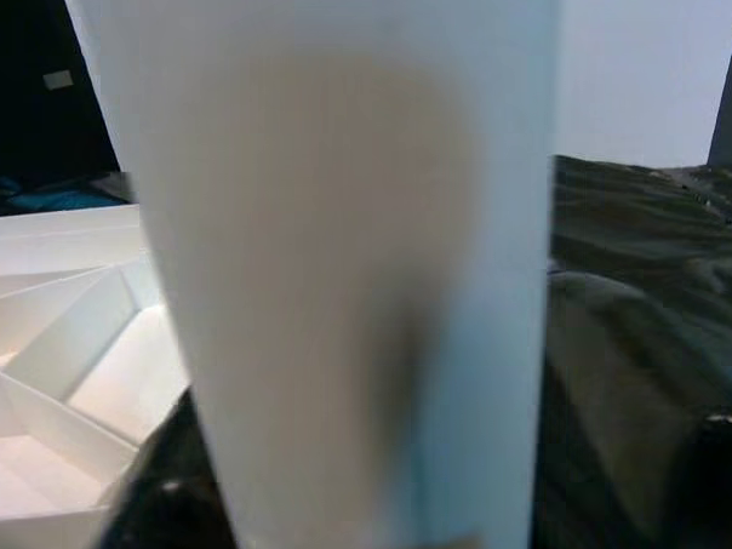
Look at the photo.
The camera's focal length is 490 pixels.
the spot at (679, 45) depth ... 46.9 centimeters
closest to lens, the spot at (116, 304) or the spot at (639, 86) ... the spot at (116, 304)
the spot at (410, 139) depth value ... 5.2 centimeters
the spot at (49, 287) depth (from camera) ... 27.2 centimeters
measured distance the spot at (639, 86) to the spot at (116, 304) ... 50.6 centimeters
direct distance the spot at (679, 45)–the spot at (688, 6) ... 3.3 centimeters
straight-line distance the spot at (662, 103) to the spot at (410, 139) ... 54.8 centimeters
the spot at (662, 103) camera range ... 48.7 centimeters
